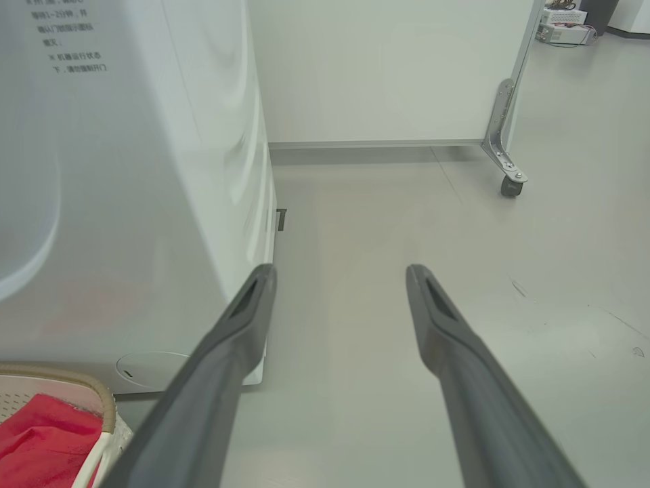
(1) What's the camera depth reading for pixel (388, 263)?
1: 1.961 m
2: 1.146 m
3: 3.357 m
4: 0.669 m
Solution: 4: 0.669 m
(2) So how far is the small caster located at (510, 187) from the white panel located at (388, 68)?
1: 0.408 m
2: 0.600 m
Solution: 1: 0.408 m
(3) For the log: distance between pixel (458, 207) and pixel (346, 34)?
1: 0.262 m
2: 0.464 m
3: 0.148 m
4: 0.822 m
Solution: 2: 0.464 m
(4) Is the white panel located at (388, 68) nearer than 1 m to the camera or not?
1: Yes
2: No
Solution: 1: Yes
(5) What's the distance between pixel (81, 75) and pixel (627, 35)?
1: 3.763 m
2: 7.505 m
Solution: 1: 3.763 m
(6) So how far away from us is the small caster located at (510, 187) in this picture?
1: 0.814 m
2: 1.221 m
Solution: 1: 0.814 m
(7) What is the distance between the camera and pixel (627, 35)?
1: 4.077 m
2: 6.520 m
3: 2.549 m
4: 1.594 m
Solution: 3: 2.549 m
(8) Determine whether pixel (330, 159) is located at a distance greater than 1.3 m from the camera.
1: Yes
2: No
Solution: 2: No
